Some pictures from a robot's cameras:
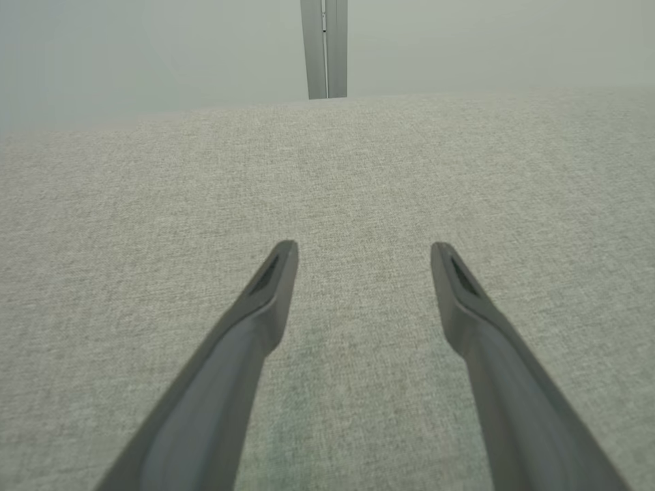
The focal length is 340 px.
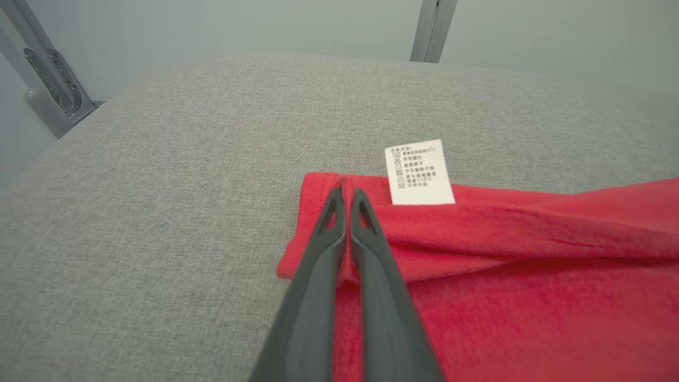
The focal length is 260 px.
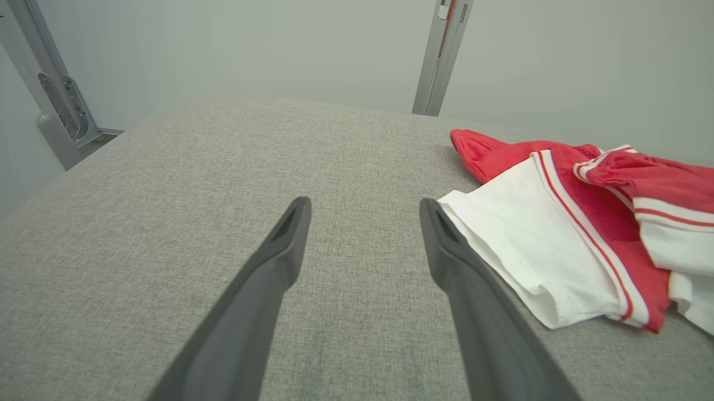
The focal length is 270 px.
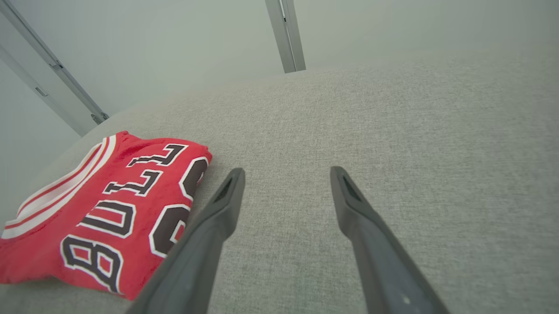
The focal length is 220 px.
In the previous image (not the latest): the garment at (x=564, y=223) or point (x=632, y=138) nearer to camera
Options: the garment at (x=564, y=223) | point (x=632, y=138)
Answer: the garment at (x=564, y=223)
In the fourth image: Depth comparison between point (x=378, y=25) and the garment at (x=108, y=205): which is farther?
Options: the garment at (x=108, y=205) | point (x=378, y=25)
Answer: point (x=378, y=25)
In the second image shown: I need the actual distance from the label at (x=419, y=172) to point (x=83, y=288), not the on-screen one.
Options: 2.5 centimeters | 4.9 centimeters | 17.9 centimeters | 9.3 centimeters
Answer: 17.9 centimeters
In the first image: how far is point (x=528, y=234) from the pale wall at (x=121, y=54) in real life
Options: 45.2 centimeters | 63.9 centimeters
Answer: 63.9 centimeters
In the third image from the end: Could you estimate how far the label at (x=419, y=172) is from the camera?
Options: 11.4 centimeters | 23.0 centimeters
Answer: 11.4 centimeters
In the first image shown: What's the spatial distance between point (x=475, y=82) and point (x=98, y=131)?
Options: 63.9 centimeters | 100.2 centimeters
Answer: 63.9 centimeters
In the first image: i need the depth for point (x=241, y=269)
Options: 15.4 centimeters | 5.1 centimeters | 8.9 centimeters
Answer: 15.4 centimeters
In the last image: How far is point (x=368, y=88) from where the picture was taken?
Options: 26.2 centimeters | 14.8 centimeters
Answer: 26.2 centimeters
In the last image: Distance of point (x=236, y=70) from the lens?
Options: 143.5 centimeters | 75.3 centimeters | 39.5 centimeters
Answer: 75.3 centimeters
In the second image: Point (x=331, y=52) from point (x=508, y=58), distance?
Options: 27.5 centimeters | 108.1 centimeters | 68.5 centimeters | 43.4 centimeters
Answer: 43.4 centimeters
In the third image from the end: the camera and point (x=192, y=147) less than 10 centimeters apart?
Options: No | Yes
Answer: No
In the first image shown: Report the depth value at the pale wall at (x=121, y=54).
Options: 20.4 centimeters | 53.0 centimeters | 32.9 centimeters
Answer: 53.0 centimeters
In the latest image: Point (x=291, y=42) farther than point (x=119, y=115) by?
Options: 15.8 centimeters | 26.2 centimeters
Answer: 15.8 centimeters
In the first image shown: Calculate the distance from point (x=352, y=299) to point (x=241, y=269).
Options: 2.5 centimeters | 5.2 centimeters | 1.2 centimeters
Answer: 5.2 centimeters
